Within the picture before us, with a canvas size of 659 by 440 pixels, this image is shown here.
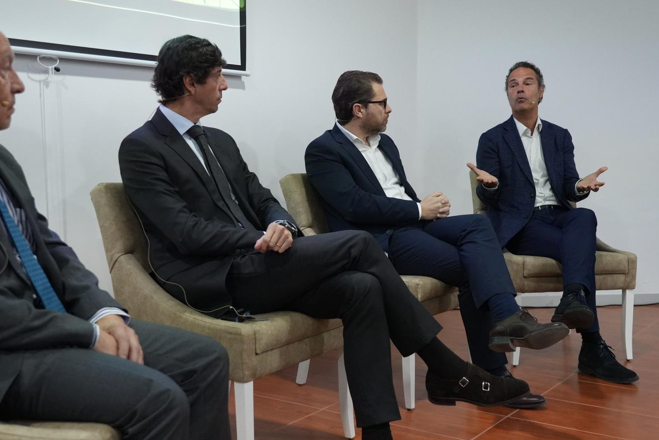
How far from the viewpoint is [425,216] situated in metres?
3.04

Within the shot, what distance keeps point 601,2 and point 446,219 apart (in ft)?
7.87

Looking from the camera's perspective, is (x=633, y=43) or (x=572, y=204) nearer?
(x=572, y=204)

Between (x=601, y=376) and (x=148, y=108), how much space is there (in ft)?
7.09

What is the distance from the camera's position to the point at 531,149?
12.0ft

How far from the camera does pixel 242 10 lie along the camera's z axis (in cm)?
335

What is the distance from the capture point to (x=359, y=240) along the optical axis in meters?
2.22

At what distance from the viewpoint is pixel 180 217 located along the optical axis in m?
2.18

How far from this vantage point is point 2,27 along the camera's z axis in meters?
2.47

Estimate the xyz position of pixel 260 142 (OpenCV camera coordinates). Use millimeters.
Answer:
(-324, -362, 3521)

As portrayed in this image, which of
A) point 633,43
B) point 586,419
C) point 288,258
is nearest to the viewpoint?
point 288,258

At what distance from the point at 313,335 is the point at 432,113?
2.87 m

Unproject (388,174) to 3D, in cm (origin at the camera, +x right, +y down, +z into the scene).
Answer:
(26, -20, 328)

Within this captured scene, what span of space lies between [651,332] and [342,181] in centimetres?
208

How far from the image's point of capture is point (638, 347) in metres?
3.68

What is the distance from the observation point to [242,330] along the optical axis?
2038 mm

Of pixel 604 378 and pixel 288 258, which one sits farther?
pixel 604 378

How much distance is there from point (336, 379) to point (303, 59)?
160 cm

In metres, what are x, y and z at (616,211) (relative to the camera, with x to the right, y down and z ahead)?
(1.80, -0.05, 4.73)

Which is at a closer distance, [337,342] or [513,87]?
[337,342]

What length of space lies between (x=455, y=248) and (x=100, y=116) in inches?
56.8

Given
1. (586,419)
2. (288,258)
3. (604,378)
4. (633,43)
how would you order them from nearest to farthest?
1. (288,258)
2. (586,419)
3. (604,378)
4. (633,43)

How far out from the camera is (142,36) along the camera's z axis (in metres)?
2.92
